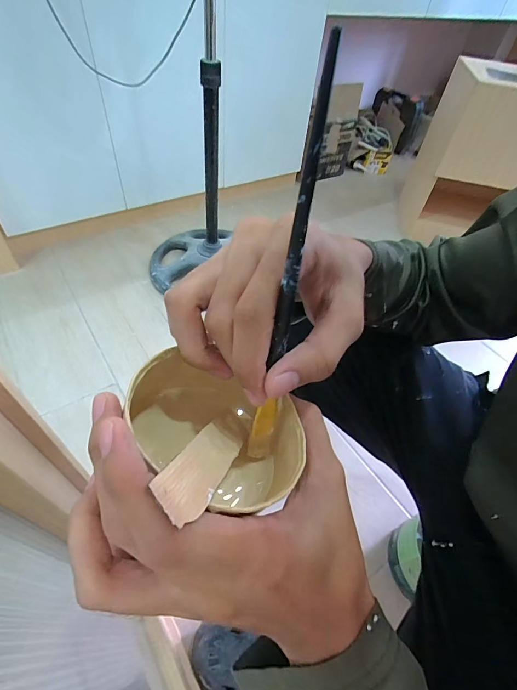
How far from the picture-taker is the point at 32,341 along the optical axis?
2.890 feet

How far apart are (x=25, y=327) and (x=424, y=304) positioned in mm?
955

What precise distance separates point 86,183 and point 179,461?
127.8 centimetres

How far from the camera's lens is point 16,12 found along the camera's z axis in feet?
2.367

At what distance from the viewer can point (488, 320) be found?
33.7 centimetres

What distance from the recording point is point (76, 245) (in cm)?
115.1

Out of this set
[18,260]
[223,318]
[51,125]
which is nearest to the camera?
[223,318]

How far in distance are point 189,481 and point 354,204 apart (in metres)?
1.618

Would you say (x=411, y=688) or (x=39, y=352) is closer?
(x=411, y=688)

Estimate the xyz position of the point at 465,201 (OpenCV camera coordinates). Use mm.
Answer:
(782, -544, 1309)

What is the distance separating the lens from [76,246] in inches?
45.31

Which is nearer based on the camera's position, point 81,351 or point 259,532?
point 259,532

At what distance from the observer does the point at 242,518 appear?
5.09 inches

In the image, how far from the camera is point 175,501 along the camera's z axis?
11.2cm

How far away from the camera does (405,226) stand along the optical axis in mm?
1335

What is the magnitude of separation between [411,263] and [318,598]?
0.303 meters

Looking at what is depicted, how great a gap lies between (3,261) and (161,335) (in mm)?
535

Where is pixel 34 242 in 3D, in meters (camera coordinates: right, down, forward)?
(-0.704, -0.323, 1.090)

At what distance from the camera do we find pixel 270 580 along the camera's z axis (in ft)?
0.412

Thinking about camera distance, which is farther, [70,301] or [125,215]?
[125,215]

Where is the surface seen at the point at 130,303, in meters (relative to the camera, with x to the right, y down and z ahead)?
(-0.377, -0.121, 1.016)

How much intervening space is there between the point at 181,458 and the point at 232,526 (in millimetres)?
30

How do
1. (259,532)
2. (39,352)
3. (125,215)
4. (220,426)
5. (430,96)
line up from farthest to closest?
(430,96), (125,215), (39,352), (220,426), (259,532)
